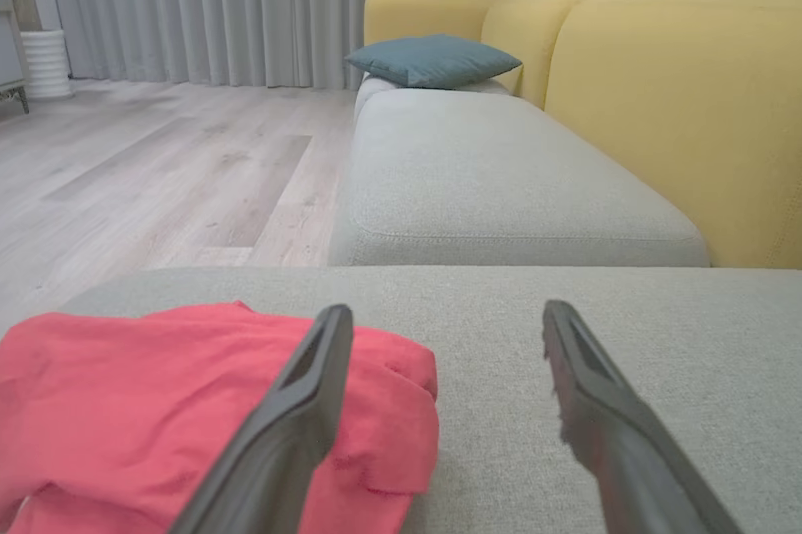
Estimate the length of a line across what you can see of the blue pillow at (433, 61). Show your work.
Real span: about 62.9 cm
Endpoints: (348, 61), (519, 61)
Apparent span = 519 - 348 = 171 px
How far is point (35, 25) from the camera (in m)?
2.591
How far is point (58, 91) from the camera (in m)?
2.699
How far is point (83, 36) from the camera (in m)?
3.206
